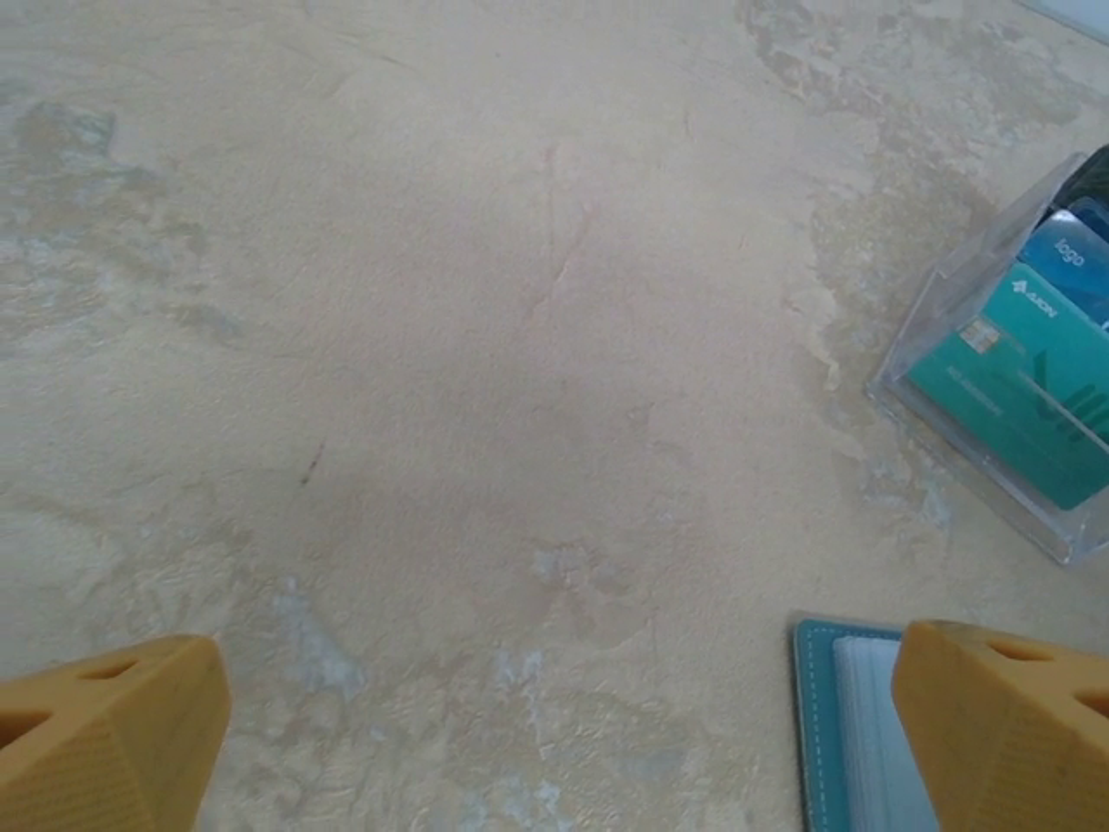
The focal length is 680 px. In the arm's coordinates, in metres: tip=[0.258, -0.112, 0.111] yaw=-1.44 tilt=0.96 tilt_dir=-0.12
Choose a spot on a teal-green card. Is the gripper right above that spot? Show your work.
Teal-green card: at (1023, 377)
Going straight down, the gripper lands at: (428, 700)
Error right in the image ≈ 0.208 m
Error up in the image ≈ 0.114 m
Image right, in the arm's axes = (cos(yaw), sin(yaw)) = (cos(-1.44), sin(-1.44)) = (0.130, -0.991)
Image up, in the arm's axes = (-sin(yaw), cos(yaw)) = (0.991, 0.130)
Move = error right × image right + error up × image up = 0.208 × (0.130, -0.991) + 0.114 × (0.991, 0.130) = (0.140, -0.191) m
New position = tip + move = (0.258, -0.112) + (0.140, -0.191) = (0.398, -0.303) m
Distance to move = √(0.140² + (-0.191)²) = 0.237 m
Lined up (within 0.02 m)? 0.237 ≥ 0.02, so no
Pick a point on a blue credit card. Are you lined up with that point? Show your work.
Blue credit card: at (1068, 255)
Going straight down, the gripper lands at: (428, 700)
Error right in the image ≈ 0.217 m
Error up in the image ≈ 0.156 m
Image right, in the arm's axes = (cos(yaw), sin(yaw)) = (cos(-1.44), sin(-1.44)) = (0.130, -0.991)
Image up, in the arm's axes = (-sin(yaw), cos(yaw)) = (0.991, 0.130)
Move = error right × image right + error up × image up = 0.217 × (0.130, -0.991) + 0.156 × (0.991, 0.130) = (0.183, -0.195) m
New position = tip + move = (0.258, -0.112) + (0.183, -0.195) = (0.441, -0.307) m
Distance to move = √(0.183² + (-0.195)²) = 0.267 m
Lined up (within 0.02 m)? 0.267 ≥ 0.02, so no
